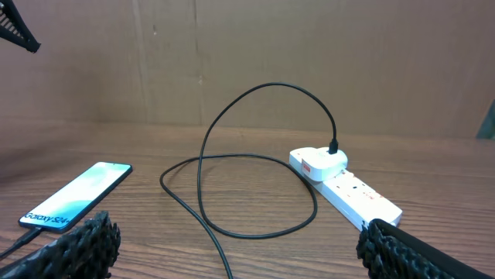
From the fingertips, the distance to the phone at pixel column 56, row 215 comes to 37.0 cm.
